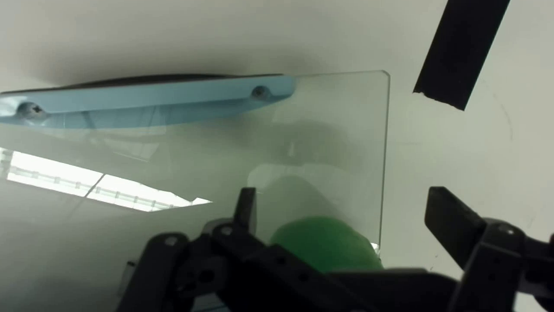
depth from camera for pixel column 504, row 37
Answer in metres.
approximately 0.241 metres
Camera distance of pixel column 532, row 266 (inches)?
approximately 4.4 inches
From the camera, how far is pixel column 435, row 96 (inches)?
approximately 9.5 inches
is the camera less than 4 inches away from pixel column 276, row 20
no
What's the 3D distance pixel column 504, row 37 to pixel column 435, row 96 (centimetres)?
approximately 6.9 centimetres
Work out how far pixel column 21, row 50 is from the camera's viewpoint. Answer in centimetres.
approximately 16.9 centimetres
